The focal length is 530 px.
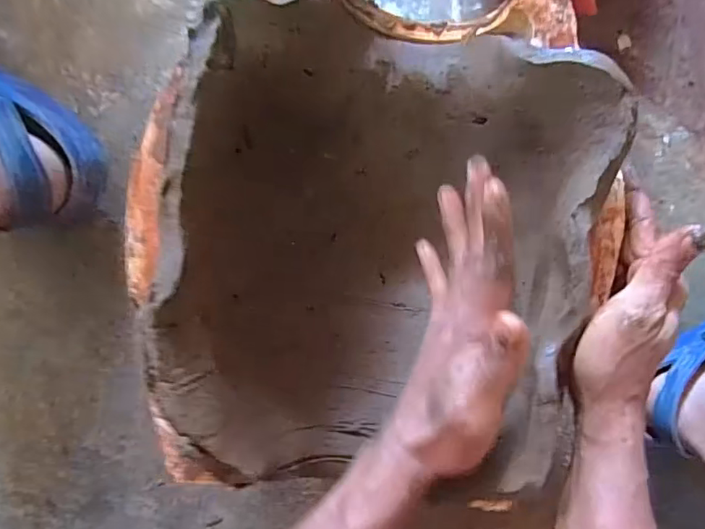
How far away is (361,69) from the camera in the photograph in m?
0.403

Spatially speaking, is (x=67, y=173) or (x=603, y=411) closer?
(x=603, y=411)

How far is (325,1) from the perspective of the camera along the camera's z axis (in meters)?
0.362

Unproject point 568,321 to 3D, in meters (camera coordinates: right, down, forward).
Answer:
(0.135, 0.036, 0.316)

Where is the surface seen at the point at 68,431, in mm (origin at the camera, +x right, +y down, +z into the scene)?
(-227, 138, 449)

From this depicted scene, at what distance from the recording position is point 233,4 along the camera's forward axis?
0.331 metres

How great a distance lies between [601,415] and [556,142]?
18.4cm

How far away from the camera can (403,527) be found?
443 mm

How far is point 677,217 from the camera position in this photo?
1.663ft

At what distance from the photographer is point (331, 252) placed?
44.1 cm

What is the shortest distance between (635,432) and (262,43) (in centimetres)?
32.9

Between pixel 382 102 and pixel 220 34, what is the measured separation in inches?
5.22

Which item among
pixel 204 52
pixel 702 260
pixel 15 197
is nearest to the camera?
pixel 204 52

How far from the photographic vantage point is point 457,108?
412 mm

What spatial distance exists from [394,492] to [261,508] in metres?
0.198

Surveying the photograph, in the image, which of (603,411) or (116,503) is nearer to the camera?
(603,411)

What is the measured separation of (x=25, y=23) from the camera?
1.649 feet

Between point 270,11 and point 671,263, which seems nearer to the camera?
point 671,263

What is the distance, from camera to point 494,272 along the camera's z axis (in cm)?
28.6

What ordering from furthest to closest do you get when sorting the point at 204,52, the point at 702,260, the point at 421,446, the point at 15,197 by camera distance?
the point at 702,260 > the point at 15,197 > the point at 204,52 > the point at 421,446

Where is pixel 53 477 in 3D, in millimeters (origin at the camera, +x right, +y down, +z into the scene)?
(-238, 175, 444)

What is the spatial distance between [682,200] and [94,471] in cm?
59.2

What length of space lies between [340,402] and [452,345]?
0.146 m
